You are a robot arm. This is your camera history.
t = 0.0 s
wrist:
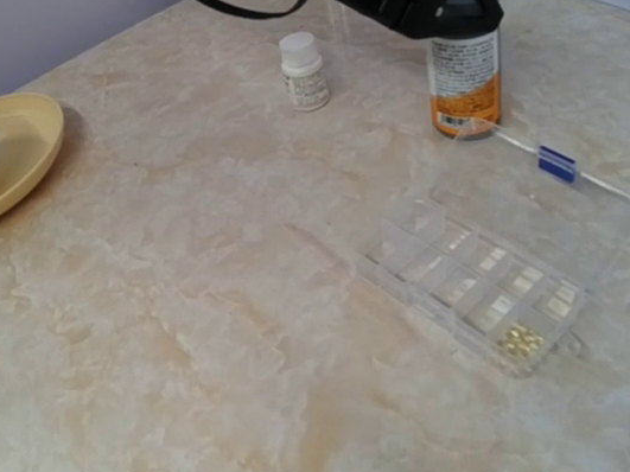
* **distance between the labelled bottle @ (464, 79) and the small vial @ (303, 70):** 13.2 centimetres
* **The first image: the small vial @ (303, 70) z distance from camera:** 47.4 centimetres
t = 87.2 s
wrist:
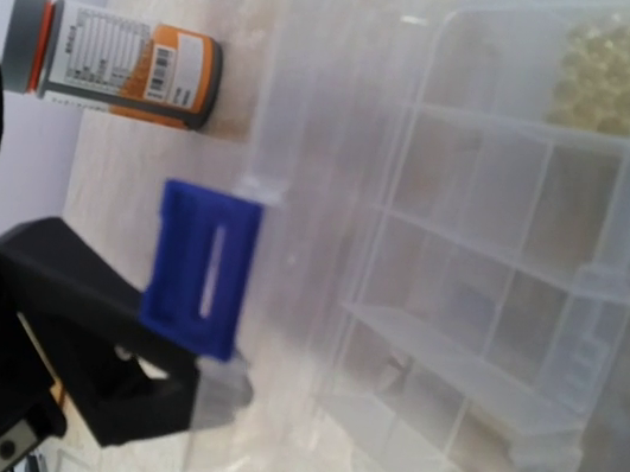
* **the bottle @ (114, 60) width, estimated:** 4.7 centimetres
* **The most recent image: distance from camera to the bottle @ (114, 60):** 28.2 centimetres
